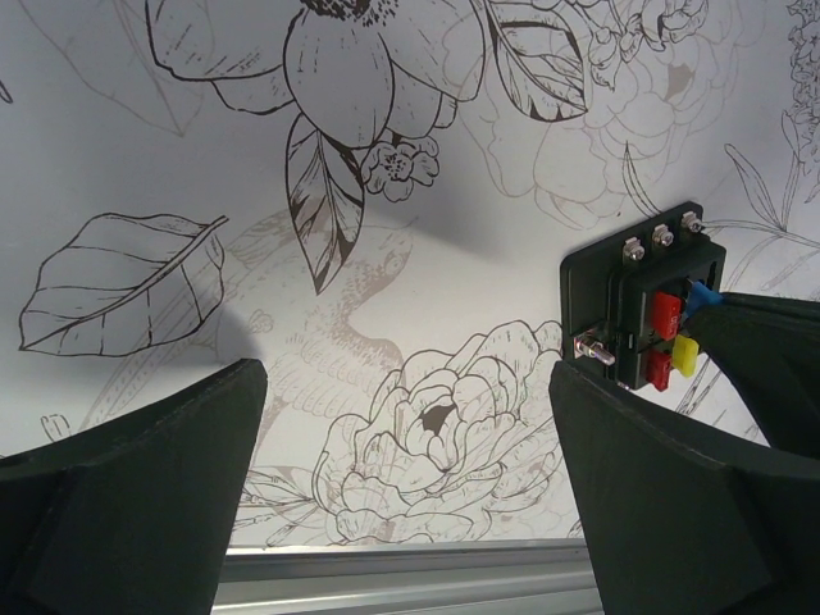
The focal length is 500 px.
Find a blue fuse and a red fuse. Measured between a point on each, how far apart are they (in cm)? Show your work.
Blue fuse: at (701, 295), depth ≈ 19.2 cm
Red fuse: at (668, 306), depth ≈ 19.7 cm
Gap across the image ≈ 1.2 cm
Depth gap = 19.7 - 19.2 = 0.5 cm
Straight-line distance = √(gap across the image² + depth gap²) = √(1.2² + 0.5²) = 1.3 cm
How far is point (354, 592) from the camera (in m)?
0.239
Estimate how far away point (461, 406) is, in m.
0.210
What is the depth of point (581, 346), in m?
0.214
